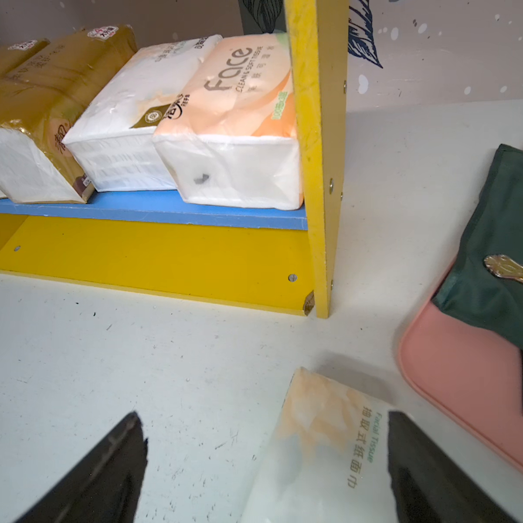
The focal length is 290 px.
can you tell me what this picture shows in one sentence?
a gripper's dark fingers are over a tissue pack on a white surface, with more packs on a small painted shelf behind and a folded cloth on a tray to the right.
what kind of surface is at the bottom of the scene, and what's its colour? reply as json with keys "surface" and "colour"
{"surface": "smooth flat tabletop", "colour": "white"}
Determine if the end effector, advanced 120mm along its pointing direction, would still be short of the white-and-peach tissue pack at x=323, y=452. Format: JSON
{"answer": false}
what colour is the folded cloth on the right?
dark green
